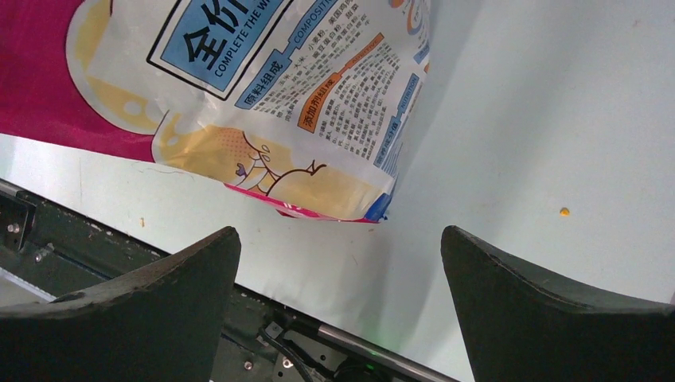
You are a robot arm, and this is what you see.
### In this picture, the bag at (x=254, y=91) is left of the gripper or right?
left

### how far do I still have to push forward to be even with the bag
5.5 cm

